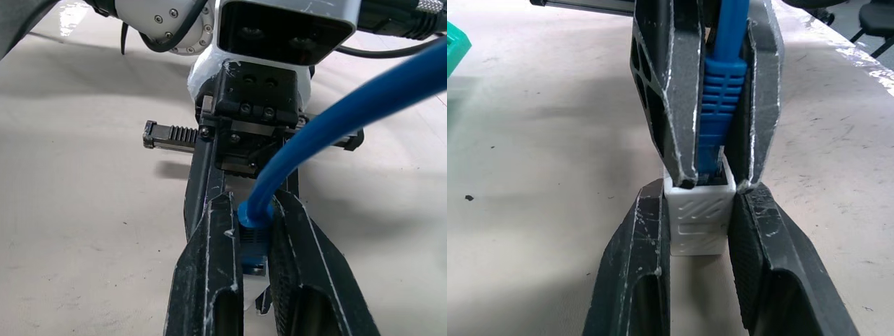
[request] Pixel (99, 282) vs pixel (252, 206), which is nearer the lens?
[reply] Pixel (252, 206)
[request] Estimate the distance from the camera to pixel (31, 255). A rough figure will do.
[reply] 115 mm
[request] Work out how far pixel (70, 102) is from the camera's viewpoint. A rough figure will do.
[reply] 182 mm
[request] Pixel (88, 190) is how far from pixel (31, 255)? A rough figure will do.
[reply] 37 mm
